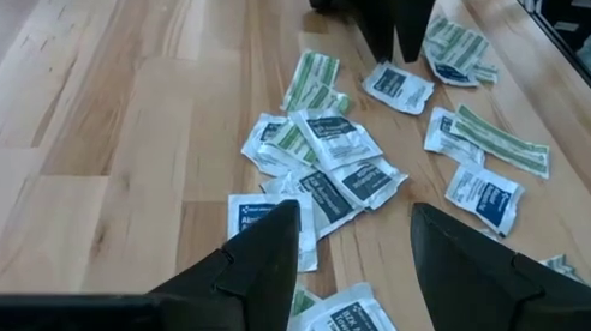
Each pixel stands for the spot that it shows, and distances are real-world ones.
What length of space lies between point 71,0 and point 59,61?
0.086 meters

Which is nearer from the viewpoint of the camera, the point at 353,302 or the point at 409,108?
the point at 353,302

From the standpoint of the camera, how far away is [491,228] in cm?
25.6

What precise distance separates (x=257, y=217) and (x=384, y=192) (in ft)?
0.288

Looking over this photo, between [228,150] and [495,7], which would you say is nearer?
[228,150]

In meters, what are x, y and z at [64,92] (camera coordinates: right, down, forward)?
(-0.162, -0.051, 0.284)

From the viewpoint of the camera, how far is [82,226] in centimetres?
22.4

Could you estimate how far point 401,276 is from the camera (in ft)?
0.751

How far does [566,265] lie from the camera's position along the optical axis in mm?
247

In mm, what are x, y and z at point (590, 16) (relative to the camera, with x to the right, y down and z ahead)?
(495, -251, 605)

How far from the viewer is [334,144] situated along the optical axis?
278 millimetres

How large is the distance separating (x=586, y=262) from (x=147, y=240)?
285 millimetres

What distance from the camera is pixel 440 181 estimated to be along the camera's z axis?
0.920ft

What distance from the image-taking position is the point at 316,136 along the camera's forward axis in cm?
28.0

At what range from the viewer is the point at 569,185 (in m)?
0.295

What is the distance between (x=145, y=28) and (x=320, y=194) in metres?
0.220

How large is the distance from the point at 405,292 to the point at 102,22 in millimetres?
323

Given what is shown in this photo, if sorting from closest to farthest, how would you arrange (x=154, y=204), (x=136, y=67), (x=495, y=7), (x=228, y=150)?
1. (x=154, y=204)
2. (x=228, y=150)
3. (x=136, y=67)
4. (x=495, y=7)

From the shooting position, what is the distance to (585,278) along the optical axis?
0.799 feet

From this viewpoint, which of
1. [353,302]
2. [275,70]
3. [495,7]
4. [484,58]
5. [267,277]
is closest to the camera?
[267,277]

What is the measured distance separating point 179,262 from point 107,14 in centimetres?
24.7

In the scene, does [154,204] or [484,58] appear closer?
[154,204]

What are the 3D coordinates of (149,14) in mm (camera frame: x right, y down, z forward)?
(-130, -136, 356)
